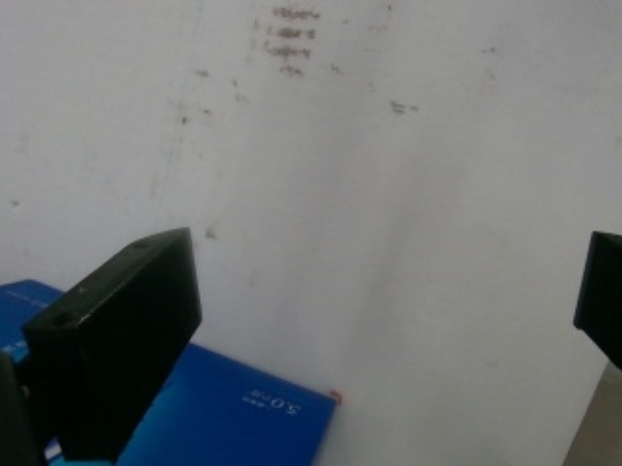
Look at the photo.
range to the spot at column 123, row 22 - 28.0 cm
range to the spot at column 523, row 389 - 24.4 cm
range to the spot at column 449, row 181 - 24.0 cm
